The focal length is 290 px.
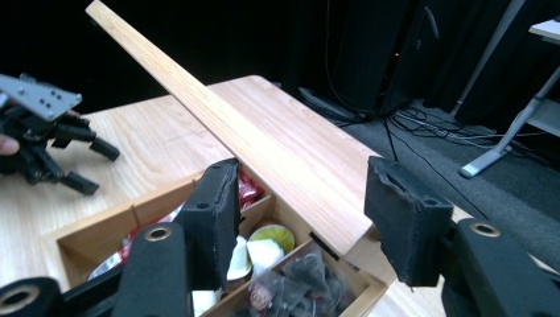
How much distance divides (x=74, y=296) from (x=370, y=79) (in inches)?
67.86

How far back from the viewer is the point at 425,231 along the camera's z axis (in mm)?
70

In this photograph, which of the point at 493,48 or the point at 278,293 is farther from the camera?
the point at 493,48

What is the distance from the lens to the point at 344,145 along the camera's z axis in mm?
542

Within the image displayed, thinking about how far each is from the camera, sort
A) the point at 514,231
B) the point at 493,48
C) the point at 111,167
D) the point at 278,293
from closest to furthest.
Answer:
the point at 278,293 < the point at 111,167 < the point at 514,231 < the point at 493,48

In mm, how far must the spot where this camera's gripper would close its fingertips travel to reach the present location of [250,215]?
218

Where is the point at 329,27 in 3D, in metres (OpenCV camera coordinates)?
(0.263, -0.691, 1.504)

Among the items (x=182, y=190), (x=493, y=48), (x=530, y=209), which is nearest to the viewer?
(x=182, y=190)

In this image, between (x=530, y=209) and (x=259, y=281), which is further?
(x=530, y=209)

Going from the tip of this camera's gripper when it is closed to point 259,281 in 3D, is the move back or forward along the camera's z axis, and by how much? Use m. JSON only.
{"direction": "forward", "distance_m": 0.131}

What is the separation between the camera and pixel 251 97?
646mm

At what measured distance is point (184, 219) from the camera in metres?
0.070

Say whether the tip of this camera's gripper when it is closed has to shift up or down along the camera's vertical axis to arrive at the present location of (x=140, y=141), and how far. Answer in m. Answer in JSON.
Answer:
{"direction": "up", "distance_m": 0.035}

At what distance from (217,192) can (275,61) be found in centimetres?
170.4

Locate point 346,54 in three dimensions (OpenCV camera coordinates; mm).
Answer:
(372, -574, 1586)

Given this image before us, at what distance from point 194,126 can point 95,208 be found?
0.731 ft

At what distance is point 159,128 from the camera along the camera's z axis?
0.523m

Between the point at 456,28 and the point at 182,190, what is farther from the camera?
the point at 456,28

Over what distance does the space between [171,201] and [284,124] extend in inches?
12.12

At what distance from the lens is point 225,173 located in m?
0.089

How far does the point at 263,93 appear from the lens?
0.666 metres

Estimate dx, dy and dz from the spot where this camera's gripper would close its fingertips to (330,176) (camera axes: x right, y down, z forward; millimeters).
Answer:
(76, 23, 361)

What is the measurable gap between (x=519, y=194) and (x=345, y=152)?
1461 mm

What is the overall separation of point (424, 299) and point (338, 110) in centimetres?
159.1

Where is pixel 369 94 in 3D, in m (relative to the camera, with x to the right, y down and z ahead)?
(0.523, -0.373, 1.672)

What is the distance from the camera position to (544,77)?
157.7cm

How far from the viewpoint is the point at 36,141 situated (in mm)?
357
